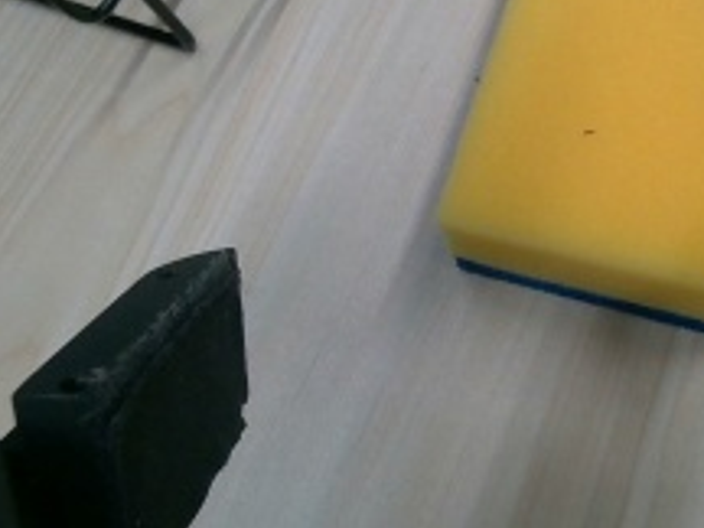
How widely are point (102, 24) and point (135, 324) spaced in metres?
0.183

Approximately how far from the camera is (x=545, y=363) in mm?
164

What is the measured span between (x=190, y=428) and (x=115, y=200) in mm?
142

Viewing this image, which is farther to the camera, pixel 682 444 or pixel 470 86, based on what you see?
pixel 470 86

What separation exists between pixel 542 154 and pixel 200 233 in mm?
100

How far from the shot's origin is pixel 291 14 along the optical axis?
0.710 ft

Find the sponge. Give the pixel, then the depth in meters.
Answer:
(650, 99), 0.141 meters

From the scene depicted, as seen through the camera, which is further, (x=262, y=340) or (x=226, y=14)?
(x=226, y=14)

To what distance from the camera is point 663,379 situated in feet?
0.509

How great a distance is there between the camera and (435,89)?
0.195 metres

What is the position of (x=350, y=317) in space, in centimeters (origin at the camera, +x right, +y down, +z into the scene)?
(0.0, 1.3, 18.1)

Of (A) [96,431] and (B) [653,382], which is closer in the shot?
(A) [96,431]

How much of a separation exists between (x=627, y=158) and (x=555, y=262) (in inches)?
1.02

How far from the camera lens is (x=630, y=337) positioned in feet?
0.525

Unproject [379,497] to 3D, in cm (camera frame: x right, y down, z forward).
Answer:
(0.7, 5.4, 16.6)

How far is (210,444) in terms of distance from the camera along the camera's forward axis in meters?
0.089

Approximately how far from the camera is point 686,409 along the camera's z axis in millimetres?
152

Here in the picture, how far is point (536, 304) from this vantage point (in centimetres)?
16.9
